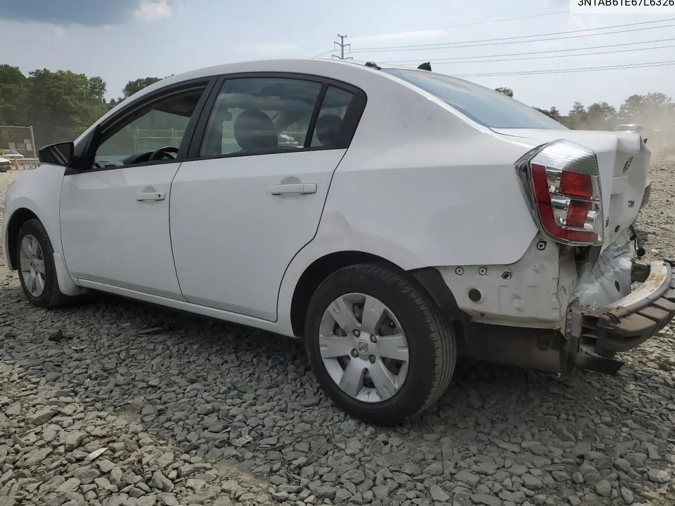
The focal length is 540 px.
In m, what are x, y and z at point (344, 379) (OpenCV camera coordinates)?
(0.03, 0.61, 2.62)

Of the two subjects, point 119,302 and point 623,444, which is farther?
point 119,302

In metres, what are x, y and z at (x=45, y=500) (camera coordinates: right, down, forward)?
(-1.13, 0.96, 2.13)

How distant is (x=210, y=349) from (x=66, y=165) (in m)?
1.71

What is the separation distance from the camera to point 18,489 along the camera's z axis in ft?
7.19

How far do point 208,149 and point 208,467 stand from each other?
1.74 m

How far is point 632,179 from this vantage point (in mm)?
2549

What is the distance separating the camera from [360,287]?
2480mm

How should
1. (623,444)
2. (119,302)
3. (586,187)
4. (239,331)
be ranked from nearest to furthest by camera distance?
(586,187) < (623,444) < (239,331) < (119,302)

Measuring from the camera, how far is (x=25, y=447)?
8.14 ft

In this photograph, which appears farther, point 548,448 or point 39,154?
point 39,154

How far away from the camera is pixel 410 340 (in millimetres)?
2364

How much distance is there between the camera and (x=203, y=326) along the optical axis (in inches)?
157

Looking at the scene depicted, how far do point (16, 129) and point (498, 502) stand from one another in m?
43.4

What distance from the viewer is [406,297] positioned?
92.2 inches

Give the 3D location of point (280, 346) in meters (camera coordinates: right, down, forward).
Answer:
(-0.38, 0.62, 3.62)

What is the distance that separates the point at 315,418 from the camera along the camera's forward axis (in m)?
2.71

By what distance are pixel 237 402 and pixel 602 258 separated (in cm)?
195

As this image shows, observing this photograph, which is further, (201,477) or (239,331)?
(239,331)

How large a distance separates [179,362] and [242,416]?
2.77 feet

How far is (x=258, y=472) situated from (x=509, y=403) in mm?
1330

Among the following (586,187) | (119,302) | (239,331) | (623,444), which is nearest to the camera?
(586,187)

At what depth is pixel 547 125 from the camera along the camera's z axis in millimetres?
2942
